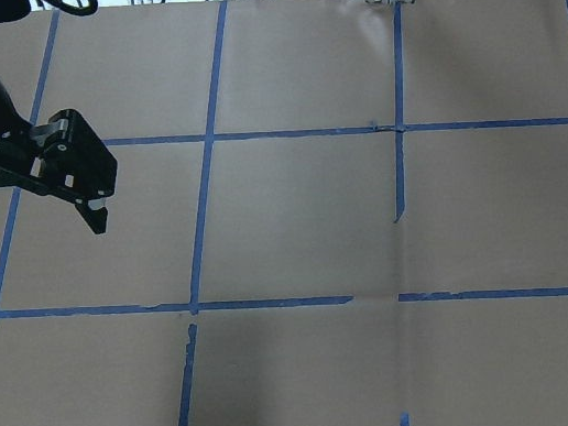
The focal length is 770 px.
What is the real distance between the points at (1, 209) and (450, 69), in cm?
60.1
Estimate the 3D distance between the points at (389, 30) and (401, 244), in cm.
33.1
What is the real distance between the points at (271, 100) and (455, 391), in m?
0.462
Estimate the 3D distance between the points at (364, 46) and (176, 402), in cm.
53.6
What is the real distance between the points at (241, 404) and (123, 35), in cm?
58.5
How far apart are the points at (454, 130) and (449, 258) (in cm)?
18.4
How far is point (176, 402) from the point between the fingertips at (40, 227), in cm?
32.5
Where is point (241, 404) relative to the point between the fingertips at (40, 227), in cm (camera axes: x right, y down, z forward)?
9.7, 16.4, 27.4
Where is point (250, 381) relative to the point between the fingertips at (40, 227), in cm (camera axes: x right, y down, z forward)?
10.4, 14.0, 28.7
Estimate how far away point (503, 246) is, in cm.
90.4
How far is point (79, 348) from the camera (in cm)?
87.8
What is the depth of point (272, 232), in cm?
93.1
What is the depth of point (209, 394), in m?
0.846
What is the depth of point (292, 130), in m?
0.989
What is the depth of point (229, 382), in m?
0.855
